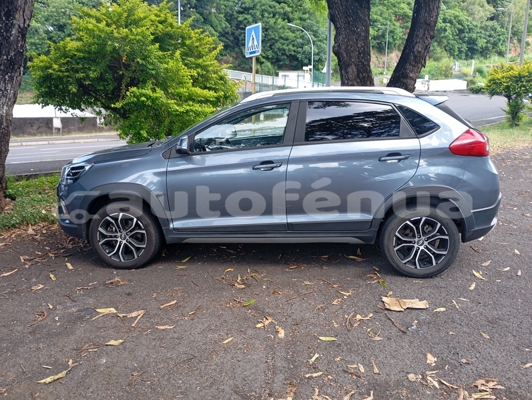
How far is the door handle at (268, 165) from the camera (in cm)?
353.5
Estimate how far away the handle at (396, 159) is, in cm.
339.8
